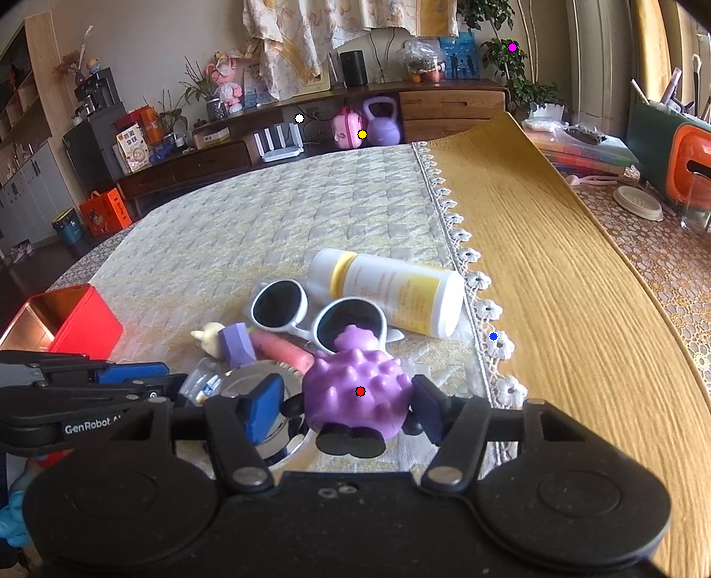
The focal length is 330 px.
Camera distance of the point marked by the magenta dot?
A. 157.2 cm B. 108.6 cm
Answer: B
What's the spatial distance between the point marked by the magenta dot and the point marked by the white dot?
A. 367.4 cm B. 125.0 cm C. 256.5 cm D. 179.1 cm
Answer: B
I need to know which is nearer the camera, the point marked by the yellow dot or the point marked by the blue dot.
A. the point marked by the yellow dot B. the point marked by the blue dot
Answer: B
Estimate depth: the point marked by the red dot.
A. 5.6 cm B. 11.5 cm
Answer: B
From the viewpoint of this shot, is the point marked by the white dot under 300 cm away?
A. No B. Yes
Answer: B
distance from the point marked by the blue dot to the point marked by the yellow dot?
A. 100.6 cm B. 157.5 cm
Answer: B
